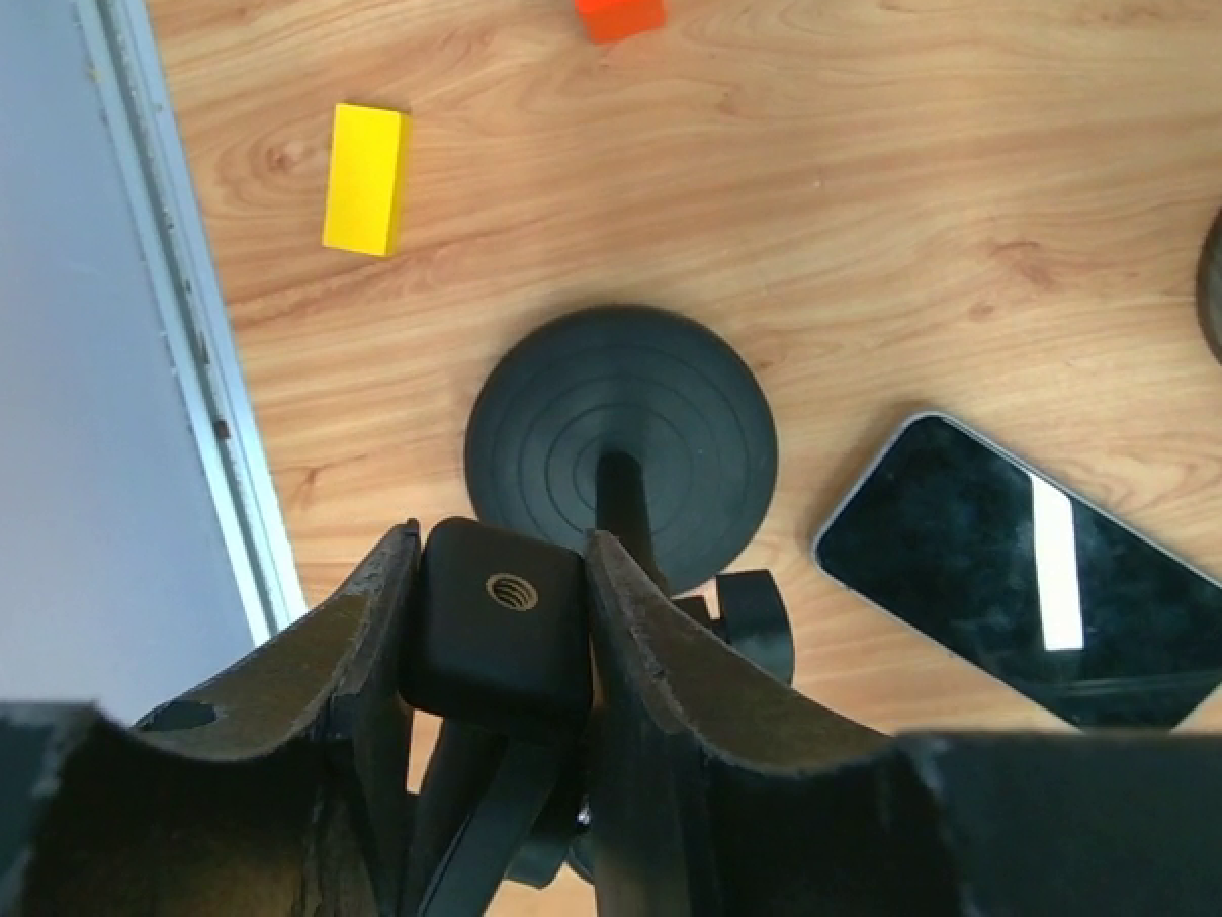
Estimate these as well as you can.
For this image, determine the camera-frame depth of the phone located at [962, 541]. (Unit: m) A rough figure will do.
That's 0.31 metres.
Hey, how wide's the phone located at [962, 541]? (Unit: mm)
Roughly 71 millimetres.
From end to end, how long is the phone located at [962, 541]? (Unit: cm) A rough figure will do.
around 15 centimetres
